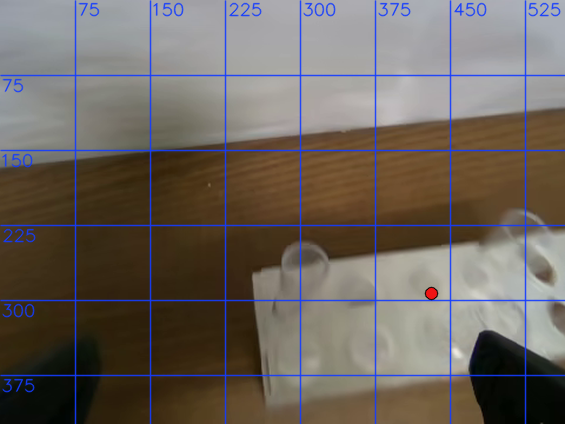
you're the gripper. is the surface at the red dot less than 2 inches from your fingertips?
Nope.
